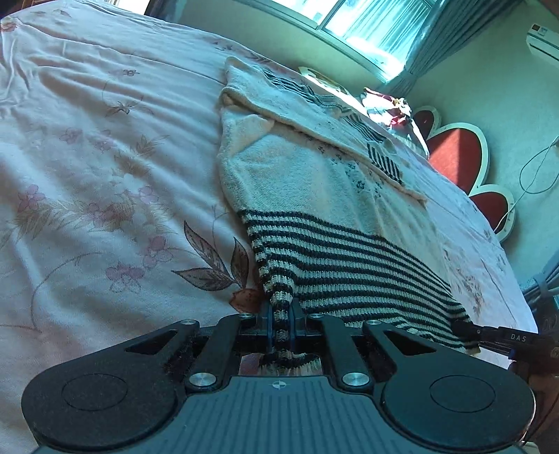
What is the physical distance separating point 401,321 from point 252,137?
0.761ft

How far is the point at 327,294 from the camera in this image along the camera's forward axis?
0.181 m

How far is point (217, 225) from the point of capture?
17.4cm

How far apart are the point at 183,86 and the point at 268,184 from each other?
18.3 centimetres

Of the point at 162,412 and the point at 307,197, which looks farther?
the point at 307,197

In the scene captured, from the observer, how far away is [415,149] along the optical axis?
57.87 inches

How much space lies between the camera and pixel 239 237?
0.179m

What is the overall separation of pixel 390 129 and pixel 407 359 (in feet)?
5.562

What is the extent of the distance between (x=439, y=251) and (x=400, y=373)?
37.4cm

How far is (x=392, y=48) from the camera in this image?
172.5 centimetres

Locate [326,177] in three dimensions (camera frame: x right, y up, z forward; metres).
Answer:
(0.054, 0.074, 0.291)

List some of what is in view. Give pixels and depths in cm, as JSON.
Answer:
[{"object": "pink floral bedspread", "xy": [87, 174], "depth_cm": 13.5}, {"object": "cream knit sweater", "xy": [315, 174], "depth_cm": 28.1}, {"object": "red scalloped headboard", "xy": [454, 153], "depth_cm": 153.3}]

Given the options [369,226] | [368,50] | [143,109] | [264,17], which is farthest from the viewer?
[368,50]

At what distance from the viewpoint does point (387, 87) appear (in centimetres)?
177.7

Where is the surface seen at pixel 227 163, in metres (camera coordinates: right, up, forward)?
(-0.044, 0.066, 0.210)

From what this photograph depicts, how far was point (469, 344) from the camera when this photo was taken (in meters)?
0.233

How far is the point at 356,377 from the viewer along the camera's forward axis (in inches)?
2.42
